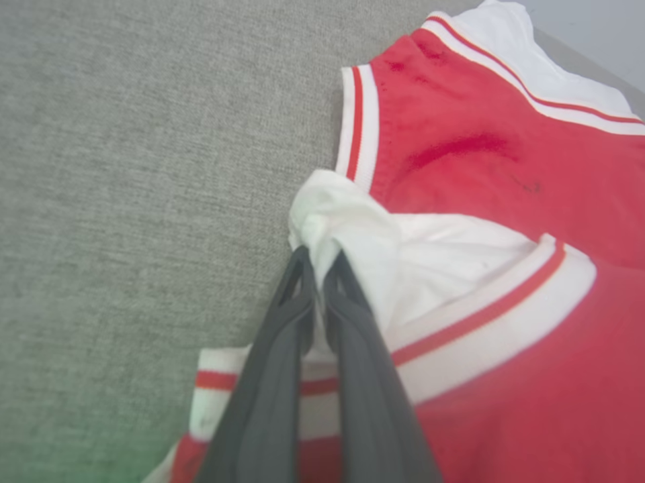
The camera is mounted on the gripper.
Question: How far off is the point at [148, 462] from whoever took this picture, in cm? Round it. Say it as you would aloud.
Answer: Eight centimetres

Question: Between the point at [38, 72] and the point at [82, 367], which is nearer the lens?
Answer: The point at [82, 367]

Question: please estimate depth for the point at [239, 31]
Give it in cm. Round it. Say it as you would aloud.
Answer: Fourteen centimetres

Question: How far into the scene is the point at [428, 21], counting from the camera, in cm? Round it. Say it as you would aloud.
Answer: Seventeen centimetres

